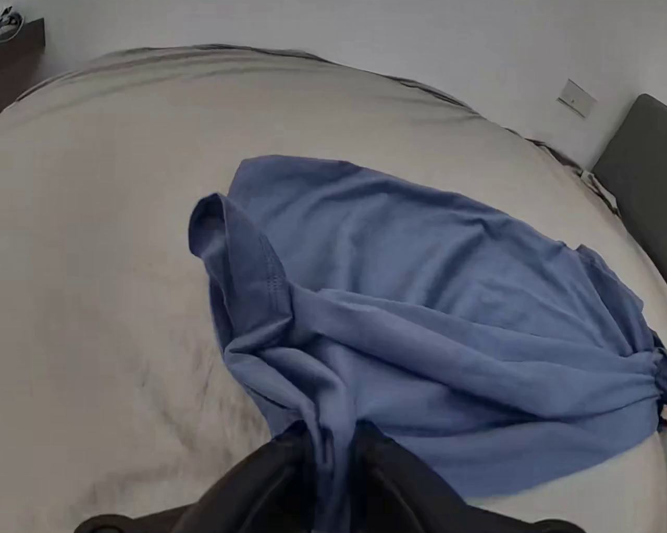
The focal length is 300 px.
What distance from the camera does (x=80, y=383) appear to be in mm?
123

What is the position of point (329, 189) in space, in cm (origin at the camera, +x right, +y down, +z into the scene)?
(-0.4, -7.7, 29.0)

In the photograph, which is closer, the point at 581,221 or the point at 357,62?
the point at 581,221

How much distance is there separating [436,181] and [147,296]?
0.36 meters

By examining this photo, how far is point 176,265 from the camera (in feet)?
0.64

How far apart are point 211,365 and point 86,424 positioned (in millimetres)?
86

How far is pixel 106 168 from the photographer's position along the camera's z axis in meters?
0.25

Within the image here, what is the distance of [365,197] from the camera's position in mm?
302

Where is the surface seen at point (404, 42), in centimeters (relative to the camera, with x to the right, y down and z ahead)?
(21.3, -69.5, 73.3)

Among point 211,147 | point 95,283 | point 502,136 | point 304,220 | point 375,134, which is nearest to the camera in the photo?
point 95,283

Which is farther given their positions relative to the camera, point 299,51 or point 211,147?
point 299,51

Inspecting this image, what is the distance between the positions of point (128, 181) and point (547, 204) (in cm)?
66.3

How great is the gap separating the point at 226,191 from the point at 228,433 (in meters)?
0.21

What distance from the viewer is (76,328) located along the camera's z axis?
14.3 cm

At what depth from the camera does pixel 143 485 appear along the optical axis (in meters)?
0.10

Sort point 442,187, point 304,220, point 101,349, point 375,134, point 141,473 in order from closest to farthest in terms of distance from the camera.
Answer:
point 141,473 → point 101,349 → point 304,220 → point 442,187 → point 375,134

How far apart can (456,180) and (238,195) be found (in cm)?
30.8

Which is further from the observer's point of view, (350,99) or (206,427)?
(350,99)

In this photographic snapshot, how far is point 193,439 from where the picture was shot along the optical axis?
12.6 centimetres

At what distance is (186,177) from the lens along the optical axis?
0.26 metres

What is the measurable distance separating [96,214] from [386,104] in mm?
571

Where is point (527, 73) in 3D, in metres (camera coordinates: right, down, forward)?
(0.646, -0.677, 0.730)

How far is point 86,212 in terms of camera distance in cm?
20.8
